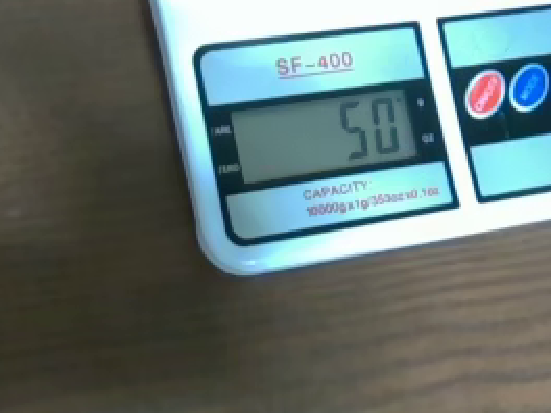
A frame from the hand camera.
Operator: From the image, estimate how long the display at (339,134) really is. Measure in meters.
Robot: I make the display at (339,134) about 0.050 m.
Operator: To pick up the display at (339,134), how wide is it across in meters?
Robot: Maybe 0.020 m.
Operator: Based on this photo, what's the distance between the display at (339,134) and the scale at (412,44) in meters?
Robot: Around 0.036 m.
